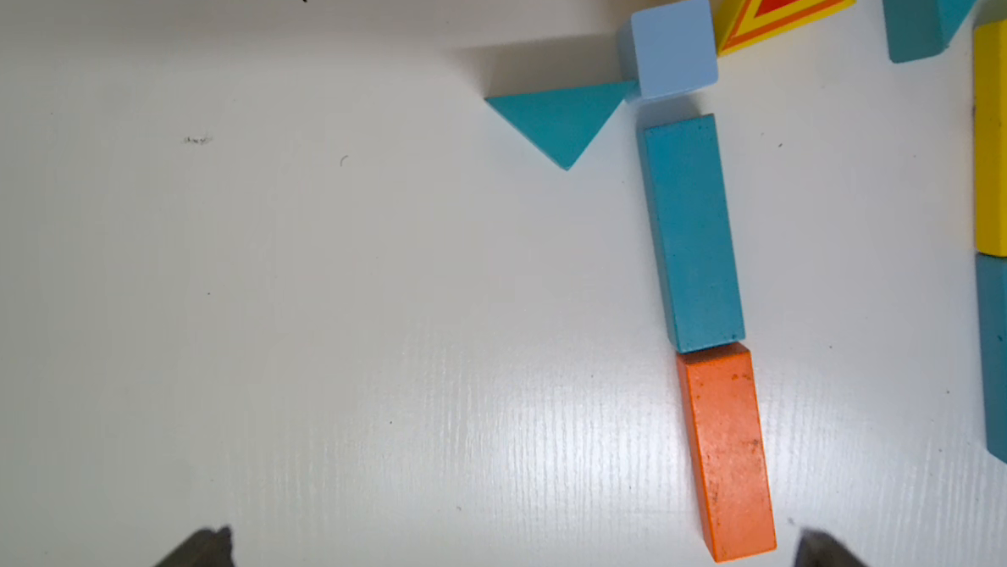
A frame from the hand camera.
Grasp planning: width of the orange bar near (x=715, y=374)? Roughly 31 mm.
